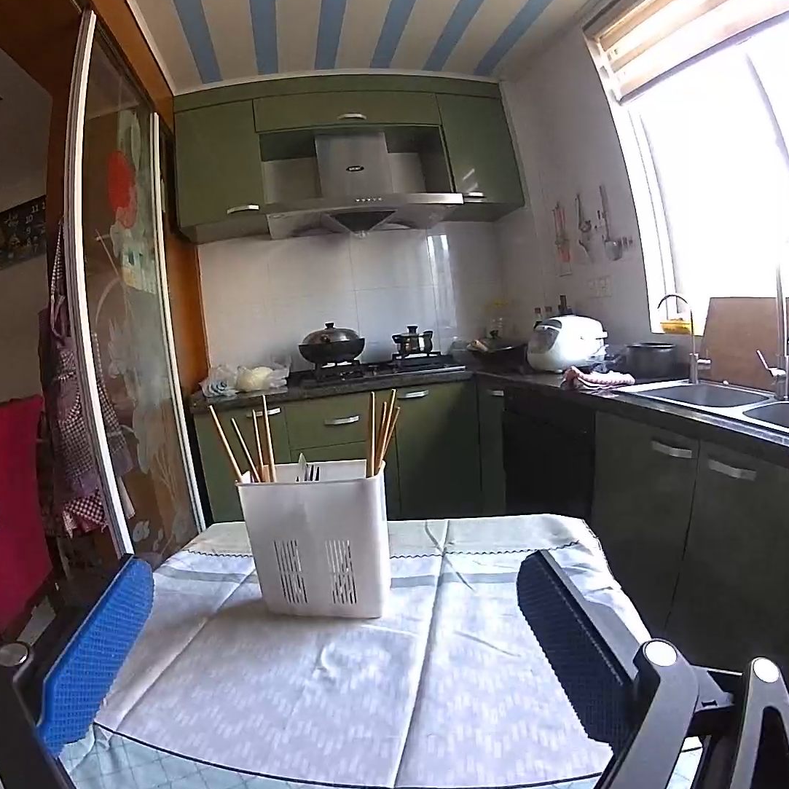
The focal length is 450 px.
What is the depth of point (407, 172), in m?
2.266
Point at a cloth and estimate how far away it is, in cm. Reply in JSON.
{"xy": [416, 752], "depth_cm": 26.5}
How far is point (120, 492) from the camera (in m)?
1.113
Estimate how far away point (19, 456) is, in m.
1.060
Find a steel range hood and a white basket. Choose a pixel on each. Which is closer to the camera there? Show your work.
Steel range hood: pixel (360, 199), depth ≈ 187.9 cm
White basket: pixel (319, 541), depth ≈ 43.4 cm
Compare the depths: 43.4 < 187.9
Closer to the camera: white basket
